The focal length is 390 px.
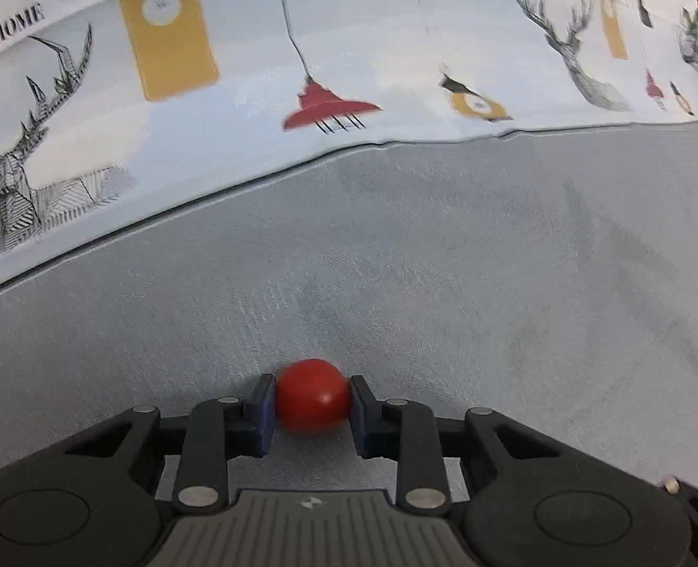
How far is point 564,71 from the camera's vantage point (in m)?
0.372

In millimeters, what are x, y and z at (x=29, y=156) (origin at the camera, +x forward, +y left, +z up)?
(206, 239, 100)

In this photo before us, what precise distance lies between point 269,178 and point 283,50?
138 mm

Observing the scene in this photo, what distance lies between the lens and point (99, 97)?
8.99 inches

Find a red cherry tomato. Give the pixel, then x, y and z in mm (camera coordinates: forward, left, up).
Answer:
[311,402], at (131, 13, -42)

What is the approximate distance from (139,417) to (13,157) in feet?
0.885

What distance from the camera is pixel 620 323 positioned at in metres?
0.198

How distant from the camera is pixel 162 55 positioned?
0.772 ft

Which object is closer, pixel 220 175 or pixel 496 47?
pixel 220 175

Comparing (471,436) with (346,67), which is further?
(346,67)

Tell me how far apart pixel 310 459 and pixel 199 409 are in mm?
71

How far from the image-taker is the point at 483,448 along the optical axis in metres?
0.079

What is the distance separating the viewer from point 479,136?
0.273m

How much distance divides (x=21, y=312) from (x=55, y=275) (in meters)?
0.030

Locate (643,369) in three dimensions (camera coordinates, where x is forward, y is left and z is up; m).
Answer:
(0.182, -0.182, -0.051)

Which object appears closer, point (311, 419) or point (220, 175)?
point (311, 419)

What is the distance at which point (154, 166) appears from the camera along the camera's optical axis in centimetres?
22.2

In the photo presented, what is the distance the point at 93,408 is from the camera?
142 mm
